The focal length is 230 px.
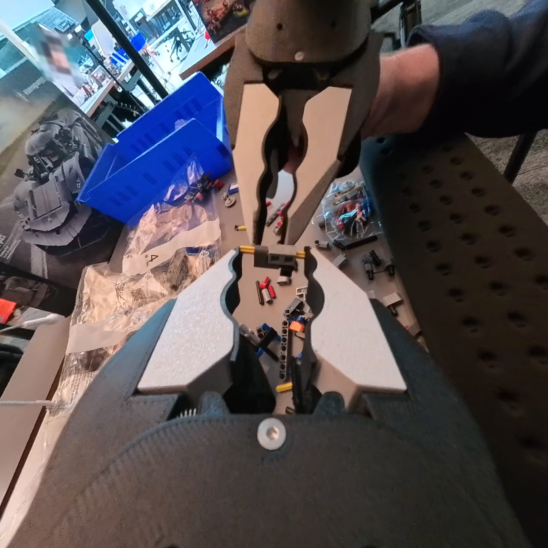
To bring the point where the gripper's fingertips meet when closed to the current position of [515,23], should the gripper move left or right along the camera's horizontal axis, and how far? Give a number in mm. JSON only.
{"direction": "right", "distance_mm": 199}

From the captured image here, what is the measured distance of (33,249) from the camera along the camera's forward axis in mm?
374

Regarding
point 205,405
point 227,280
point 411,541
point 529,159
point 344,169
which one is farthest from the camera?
point 529,159

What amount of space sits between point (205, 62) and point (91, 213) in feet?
4.167

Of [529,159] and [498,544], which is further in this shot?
[529,159]

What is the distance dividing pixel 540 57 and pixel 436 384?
296 millimetres

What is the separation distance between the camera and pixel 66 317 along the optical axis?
17.44 inches

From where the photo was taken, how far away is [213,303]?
9.0cm

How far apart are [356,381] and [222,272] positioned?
0.072 m

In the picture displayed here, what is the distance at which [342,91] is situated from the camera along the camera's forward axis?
13.2 cm

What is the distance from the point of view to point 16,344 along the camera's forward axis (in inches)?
66.99

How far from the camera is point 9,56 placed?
420.3cm

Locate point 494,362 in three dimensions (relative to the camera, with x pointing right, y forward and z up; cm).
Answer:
(13.3, 13.9, -5.3)

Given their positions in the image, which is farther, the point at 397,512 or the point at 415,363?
the point at 415,363

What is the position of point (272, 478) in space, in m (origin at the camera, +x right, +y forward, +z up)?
(0.000, 0.043, -0.038)

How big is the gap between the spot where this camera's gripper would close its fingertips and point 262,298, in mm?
116

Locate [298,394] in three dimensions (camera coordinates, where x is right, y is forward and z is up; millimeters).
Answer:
(20, 191, -100)

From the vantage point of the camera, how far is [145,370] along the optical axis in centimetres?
6.6

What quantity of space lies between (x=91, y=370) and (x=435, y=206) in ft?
1.453

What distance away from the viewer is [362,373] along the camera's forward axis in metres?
0.065

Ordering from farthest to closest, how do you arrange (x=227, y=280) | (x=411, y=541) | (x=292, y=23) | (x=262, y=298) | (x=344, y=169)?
(x=262, y=298) → (x=344, y=169) → (x=292, y=23) → (x=227, y=280) → (x=411, y=541)

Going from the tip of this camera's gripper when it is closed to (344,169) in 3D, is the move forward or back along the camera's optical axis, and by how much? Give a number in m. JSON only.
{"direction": "forward", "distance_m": 0.025}

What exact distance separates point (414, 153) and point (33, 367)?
26.32 inches

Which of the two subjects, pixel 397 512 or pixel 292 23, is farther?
pixel 292 23

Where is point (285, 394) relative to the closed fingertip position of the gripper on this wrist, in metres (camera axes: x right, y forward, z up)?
(0.010, 0.051, -0.122)

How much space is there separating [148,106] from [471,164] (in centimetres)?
415.0

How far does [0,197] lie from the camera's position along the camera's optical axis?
1.156 feet
